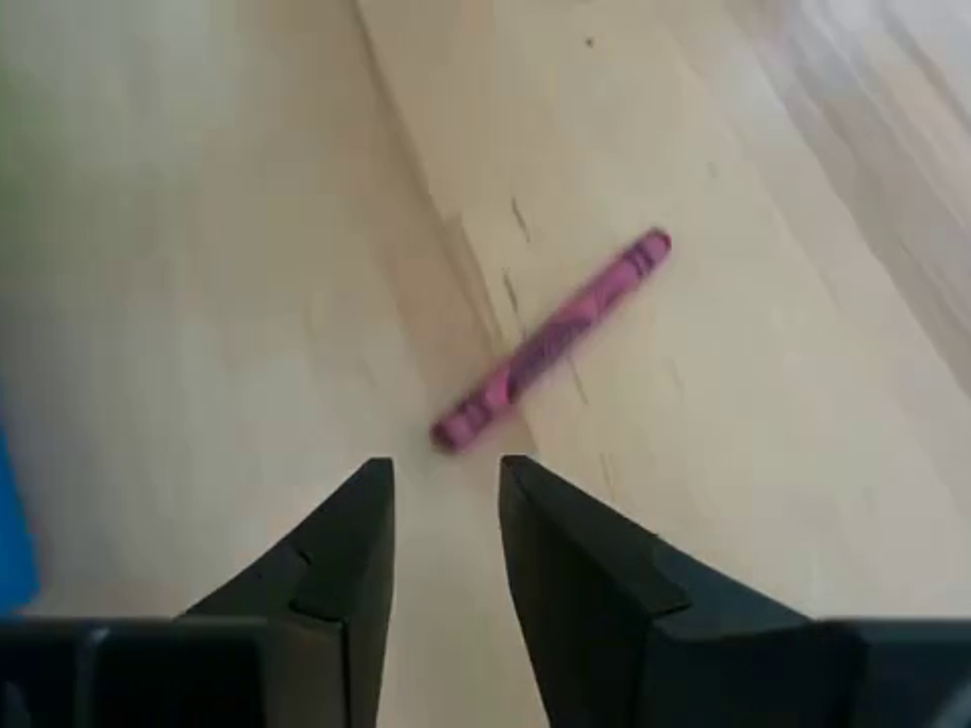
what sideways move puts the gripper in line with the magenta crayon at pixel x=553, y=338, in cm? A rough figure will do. Right: 3 cm.
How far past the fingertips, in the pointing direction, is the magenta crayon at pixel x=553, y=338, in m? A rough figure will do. 0.06 m.
